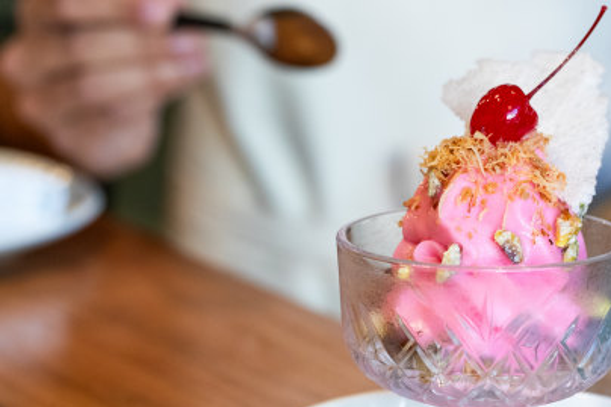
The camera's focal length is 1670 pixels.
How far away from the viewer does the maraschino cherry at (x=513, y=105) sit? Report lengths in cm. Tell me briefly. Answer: Maybe 52.2 cm.
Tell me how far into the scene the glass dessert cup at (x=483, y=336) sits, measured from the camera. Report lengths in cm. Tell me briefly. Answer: 51.1 cm from the camera.
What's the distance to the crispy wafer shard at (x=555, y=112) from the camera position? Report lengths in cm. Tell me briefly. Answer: Close to 53.7 cm.
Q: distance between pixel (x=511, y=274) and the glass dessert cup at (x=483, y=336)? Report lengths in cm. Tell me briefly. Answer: ~2.2 cm
